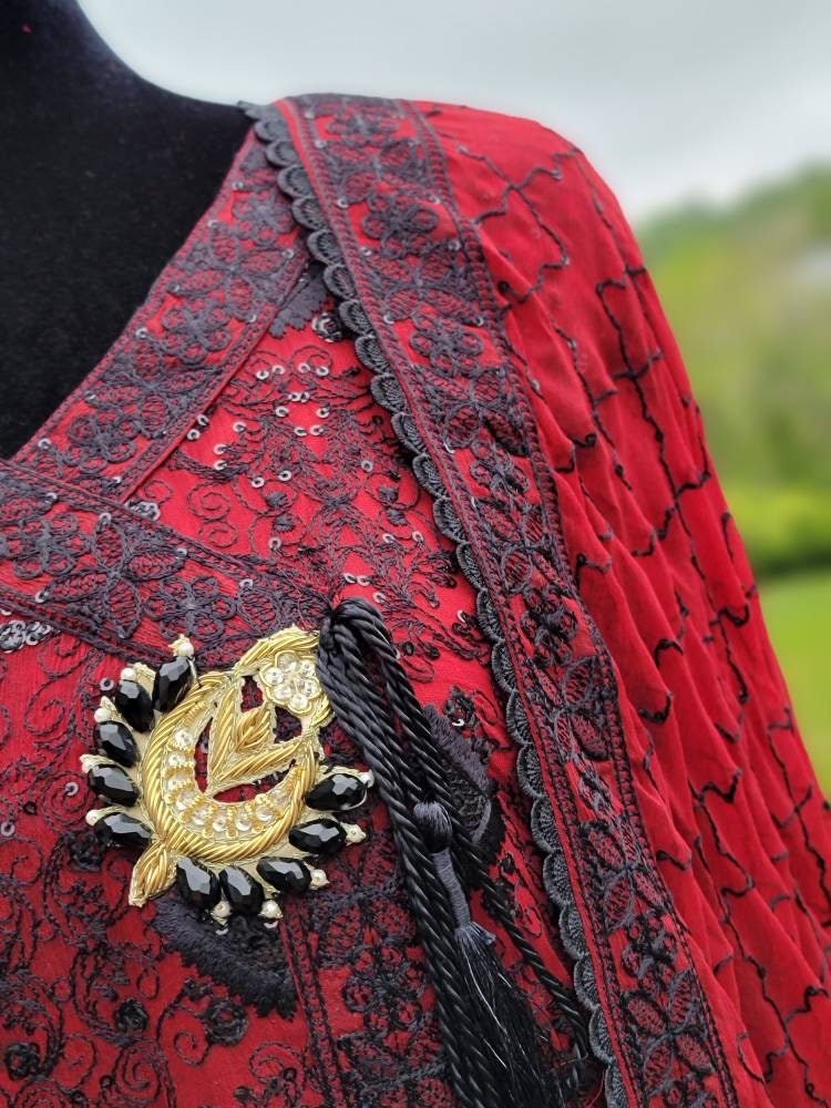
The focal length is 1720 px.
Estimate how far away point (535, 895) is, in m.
0.58
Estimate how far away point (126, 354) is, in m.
0.63
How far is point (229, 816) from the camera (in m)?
0.56
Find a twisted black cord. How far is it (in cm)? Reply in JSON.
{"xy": [441, 792], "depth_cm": 56.0}
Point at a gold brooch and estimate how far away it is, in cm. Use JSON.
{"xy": [234, 759], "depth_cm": 55.9}
